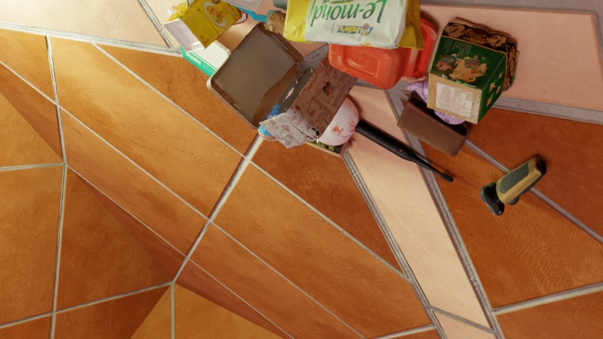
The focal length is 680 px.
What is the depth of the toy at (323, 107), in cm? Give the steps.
Endpoints: (278, 117), (359, 117)
Physical span ≈ 16.0 cm
Span in pixels = 359 - 278 = 81 px
Distance = focal length * physical span / span in pixels = 680 * 16.0 / 81 = 134.3 cm
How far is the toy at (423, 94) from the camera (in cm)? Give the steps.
Endpoints: (414, 81), (461, 123)
Physical span ≈ 10.4 cm
Span in pixels = sqrt((461 - 414)^2 + (123 - 81)^2) = 63 px
Distance = focal length * physical span / span in pixels = 680 * 10.4 / 63 = 112.3 cm
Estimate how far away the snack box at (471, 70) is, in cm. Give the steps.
Endpoints: (484, 25), (455, 117)
Physical span ≈ 14.0 cm
Span in pixels = sqrt((484 - 455)^2 + (117 - 25)^2) = 96 px
Distance = focal length * physical span / span in pixels = 680 * 14.0 / 96 = 99.2 cm
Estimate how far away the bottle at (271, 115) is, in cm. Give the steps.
Endpoints: (276, 102), (269, 140)
Physical span ≈ 8.2 cm
Span in pixels = sqrt((276 - 269)^2 + (140 - 102)^2) = 39 px
Distance = focal length * physical span / span in pixels = 680 * 8.2 / 39 = 143.0 cm
